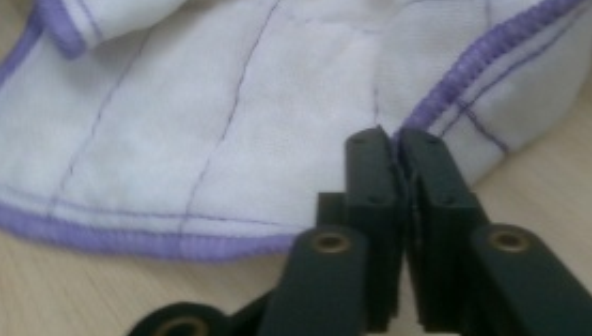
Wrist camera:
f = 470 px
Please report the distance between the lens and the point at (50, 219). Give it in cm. 14 cm
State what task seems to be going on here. Gripping or folding a cloth
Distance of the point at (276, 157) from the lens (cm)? 12 cm
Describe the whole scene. A white cloth with purple stitched edges and thin purple lines lies on a pale, wood-like surface. The dark fingers of a gripper are at its edge, seemingly pinching it. The picture is a little blurry.
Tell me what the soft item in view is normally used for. Wiping or drying things
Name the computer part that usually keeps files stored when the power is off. The hard drive or SSD
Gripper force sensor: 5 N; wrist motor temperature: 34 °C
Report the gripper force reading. 5 N
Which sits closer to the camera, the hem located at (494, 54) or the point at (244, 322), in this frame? the point at (244, 322)
